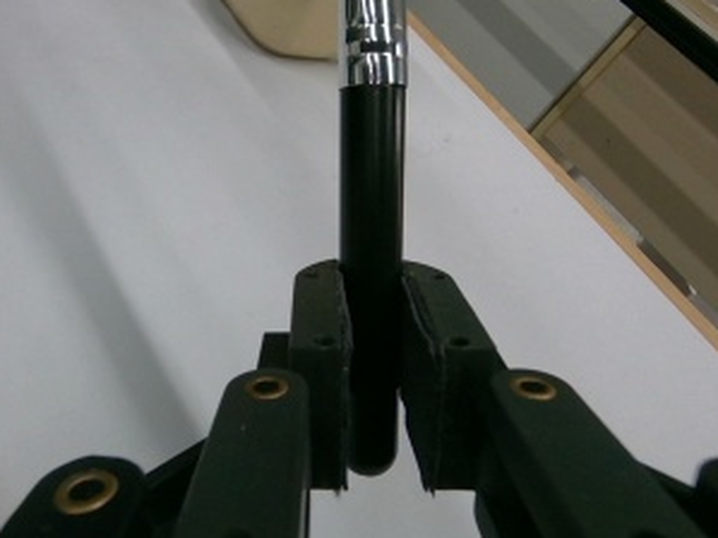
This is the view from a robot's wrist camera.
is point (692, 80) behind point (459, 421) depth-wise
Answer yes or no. Yes.
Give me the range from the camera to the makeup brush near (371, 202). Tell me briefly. The distance from the camera to the makeup brush near (371, 202) is 8.3cm.
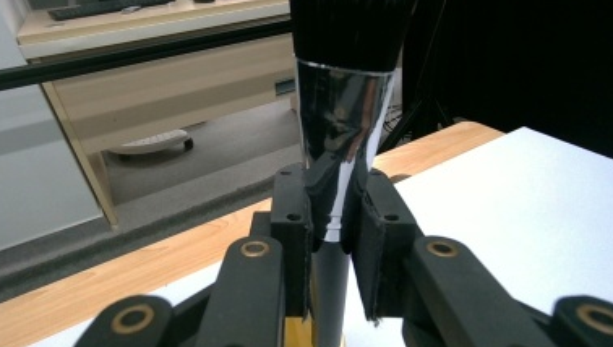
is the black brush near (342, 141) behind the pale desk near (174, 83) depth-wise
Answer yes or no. No.
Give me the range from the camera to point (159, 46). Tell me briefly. The distance from the camera to point (159, 46) is 90.9cm.
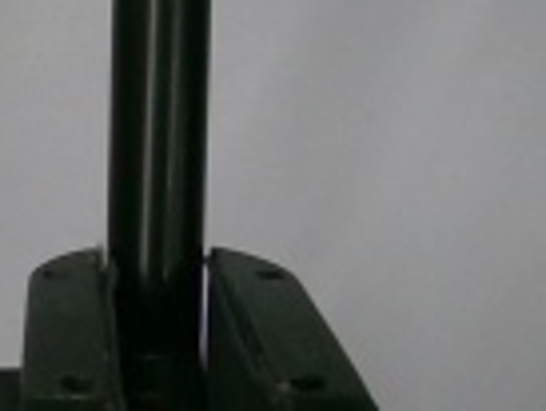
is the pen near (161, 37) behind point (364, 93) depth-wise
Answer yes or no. No.
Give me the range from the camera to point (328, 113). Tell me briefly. The distance from the camera to point (328, 113) is 20.4cm.
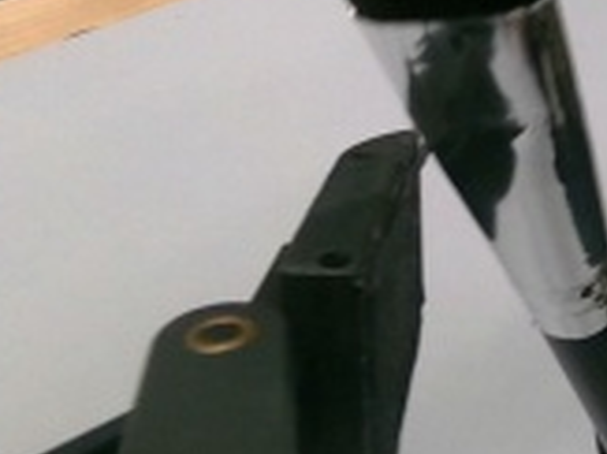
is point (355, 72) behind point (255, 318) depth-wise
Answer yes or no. Yes.
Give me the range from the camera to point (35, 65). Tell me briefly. The distance from the camera to point (35, 65) is 39.7cm.
